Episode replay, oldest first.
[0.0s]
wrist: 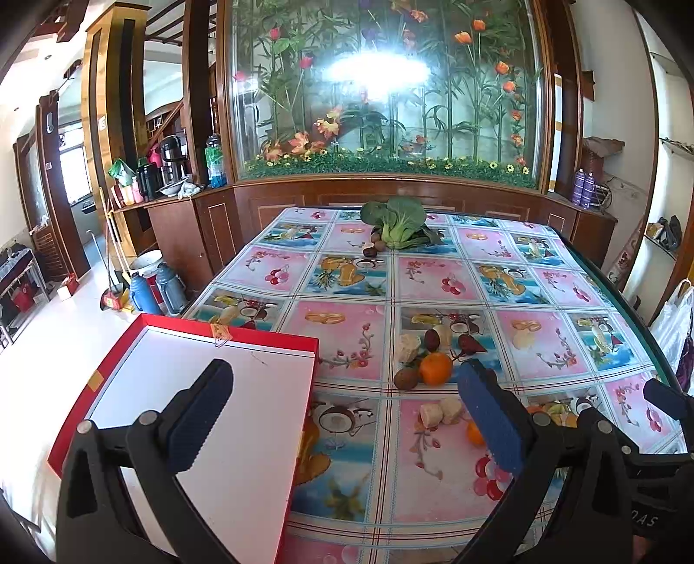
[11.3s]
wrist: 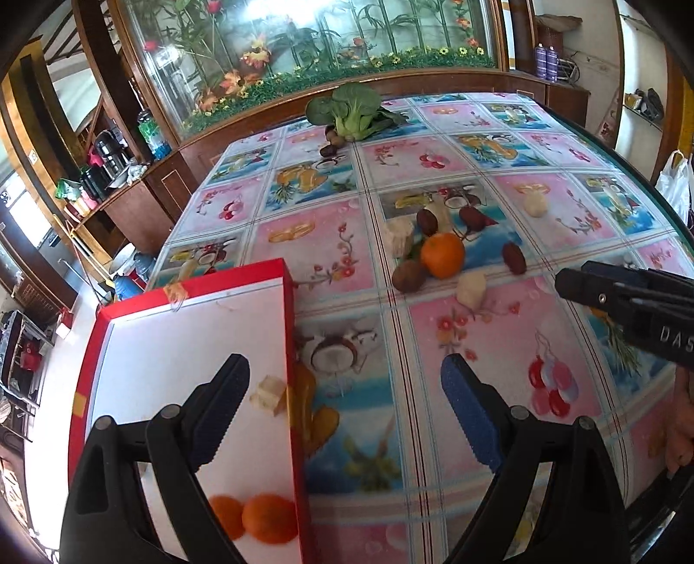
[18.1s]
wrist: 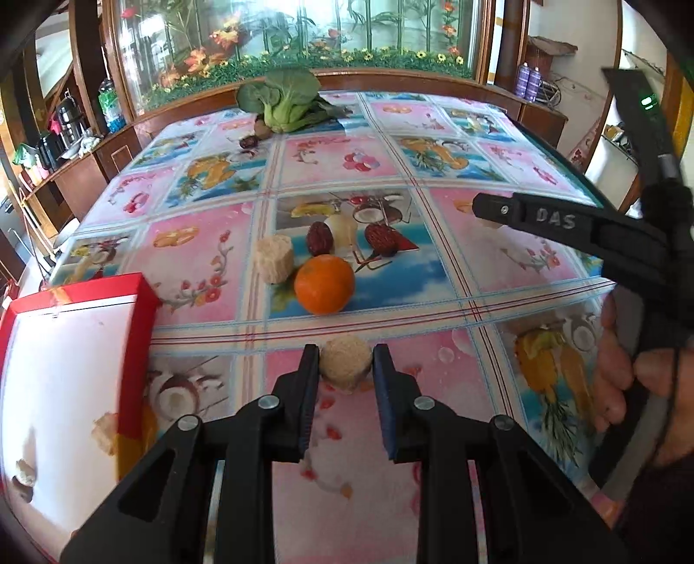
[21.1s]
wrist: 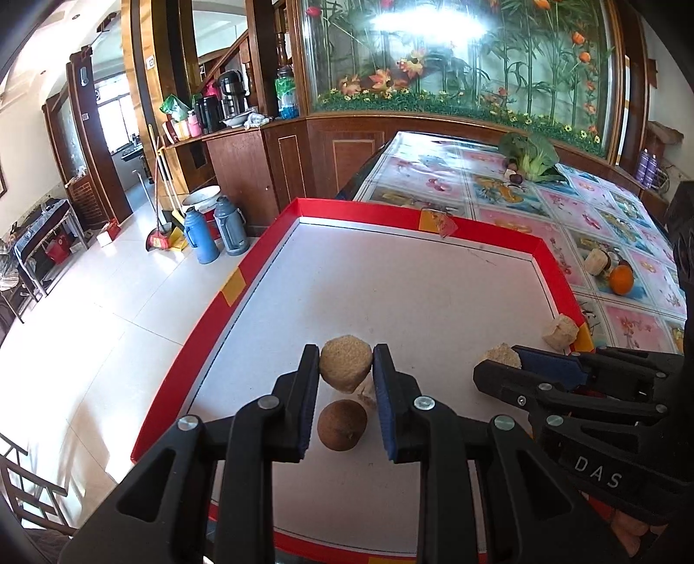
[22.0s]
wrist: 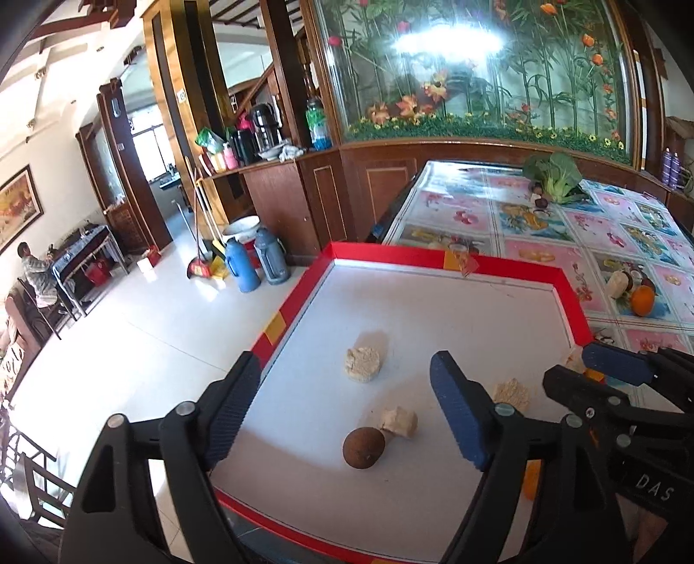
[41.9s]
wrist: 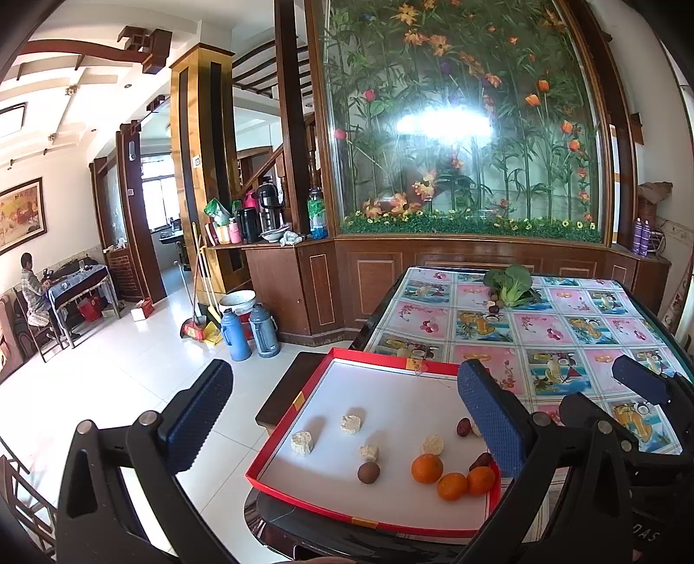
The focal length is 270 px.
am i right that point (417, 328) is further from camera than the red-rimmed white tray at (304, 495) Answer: Yep
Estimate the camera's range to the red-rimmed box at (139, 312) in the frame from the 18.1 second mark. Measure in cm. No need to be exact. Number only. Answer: 13
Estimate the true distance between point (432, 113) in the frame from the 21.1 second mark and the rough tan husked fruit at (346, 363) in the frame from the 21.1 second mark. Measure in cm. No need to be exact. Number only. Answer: 130
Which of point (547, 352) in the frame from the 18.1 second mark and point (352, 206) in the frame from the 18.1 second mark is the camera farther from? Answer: point (352, 206) in the frame from the 18.1 second mark
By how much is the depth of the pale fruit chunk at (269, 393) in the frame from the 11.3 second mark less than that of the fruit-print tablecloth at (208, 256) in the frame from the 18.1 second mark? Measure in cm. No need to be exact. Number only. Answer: 4
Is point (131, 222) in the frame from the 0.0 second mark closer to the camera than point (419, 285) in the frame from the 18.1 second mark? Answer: Nope
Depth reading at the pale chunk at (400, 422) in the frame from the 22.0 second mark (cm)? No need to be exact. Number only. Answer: 13
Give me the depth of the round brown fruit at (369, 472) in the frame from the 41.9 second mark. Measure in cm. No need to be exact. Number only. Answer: 22
